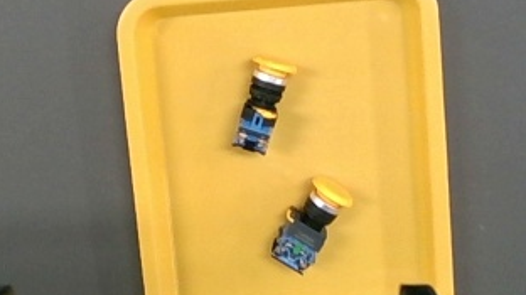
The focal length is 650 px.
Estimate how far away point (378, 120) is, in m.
0.568
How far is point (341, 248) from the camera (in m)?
0.582
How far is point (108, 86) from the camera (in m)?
0.583
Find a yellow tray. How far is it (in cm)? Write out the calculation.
Pixel: (361, 122)
Edges: (133, 185), (446, 159)
Size in pixels = sqrt((446 - 133)^2 + (185 - 159)^2) = 314 px
Physical size ≈ 26.4 cm
Distance = focal length * physical size / size in pixels = 650 * 26.4 / 314 = 54.6 cm
